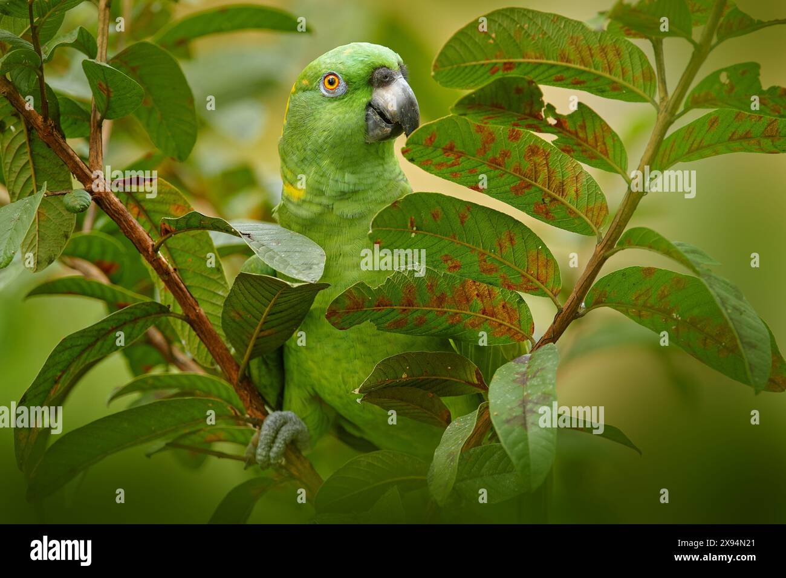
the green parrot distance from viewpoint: 629mm
